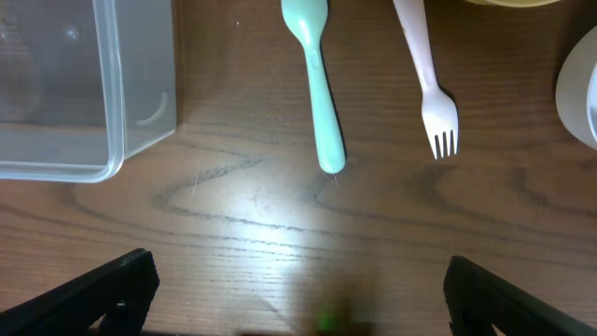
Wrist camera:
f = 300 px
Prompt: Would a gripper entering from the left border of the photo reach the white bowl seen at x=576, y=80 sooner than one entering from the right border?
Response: no

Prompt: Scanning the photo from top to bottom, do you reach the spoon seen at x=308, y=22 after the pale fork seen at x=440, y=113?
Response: no

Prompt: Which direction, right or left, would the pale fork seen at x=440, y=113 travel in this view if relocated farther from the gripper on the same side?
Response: right

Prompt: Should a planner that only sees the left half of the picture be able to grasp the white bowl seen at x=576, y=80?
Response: no

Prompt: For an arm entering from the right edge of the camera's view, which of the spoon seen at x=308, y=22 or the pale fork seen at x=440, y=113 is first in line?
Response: the pale fork

